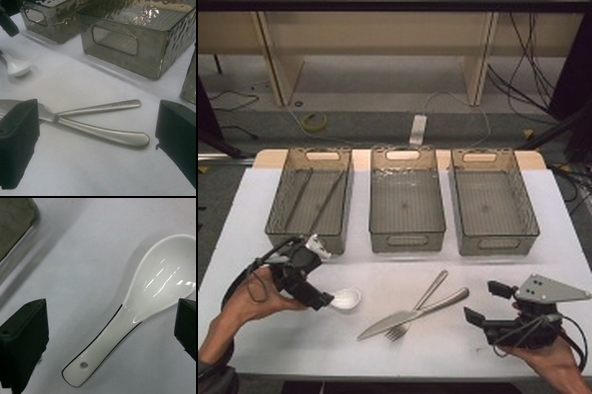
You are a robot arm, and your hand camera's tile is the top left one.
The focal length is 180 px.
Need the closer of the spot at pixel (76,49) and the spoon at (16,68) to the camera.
The spoon at (16,68)
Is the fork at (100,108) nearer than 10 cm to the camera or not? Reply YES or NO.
NO
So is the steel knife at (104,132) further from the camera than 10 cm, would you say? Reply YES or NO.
YES
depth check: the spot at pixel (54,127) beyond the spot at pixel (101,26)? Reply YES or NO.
NO
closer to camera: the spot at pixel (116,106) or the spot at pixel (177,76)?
The spot at pixel (116,106)
